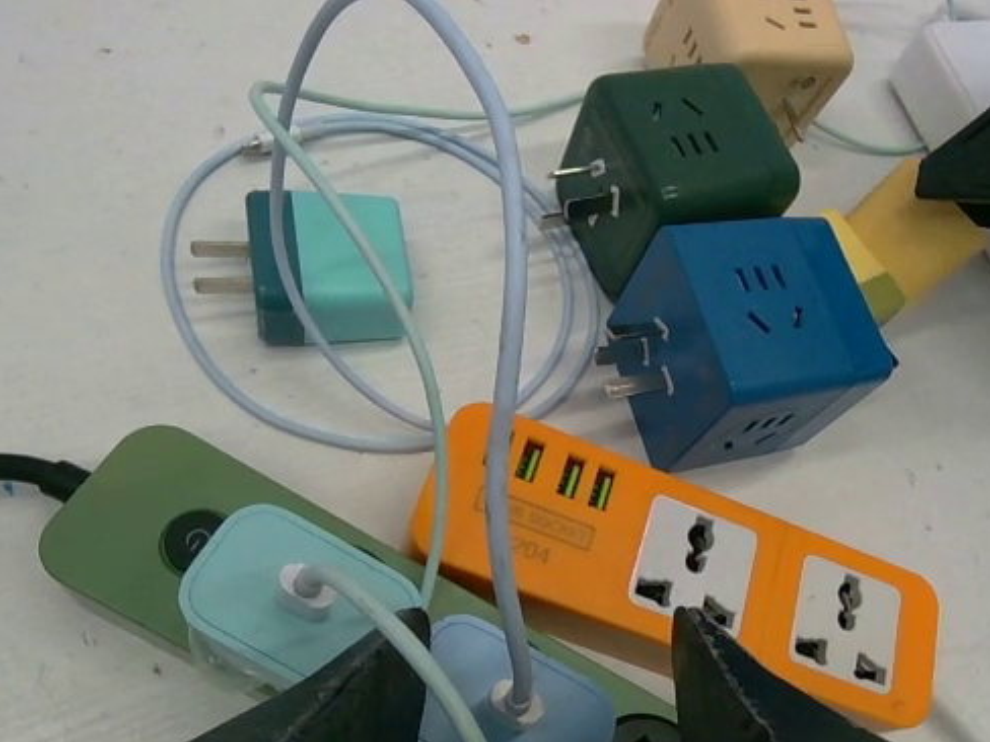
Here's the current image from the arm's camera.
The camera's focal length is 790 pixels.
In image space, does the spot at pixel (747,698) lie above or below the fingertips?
below

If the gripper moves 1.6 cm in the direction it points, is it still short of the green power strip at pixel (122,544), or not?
yes

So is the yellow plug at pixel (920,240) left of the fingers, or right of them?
right

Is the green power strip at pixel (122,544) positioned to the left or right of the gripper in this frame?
left

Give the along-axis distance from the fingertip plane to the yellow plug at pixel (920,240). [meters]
0.169 m

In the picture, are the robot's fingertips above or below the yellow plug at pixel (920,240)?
below

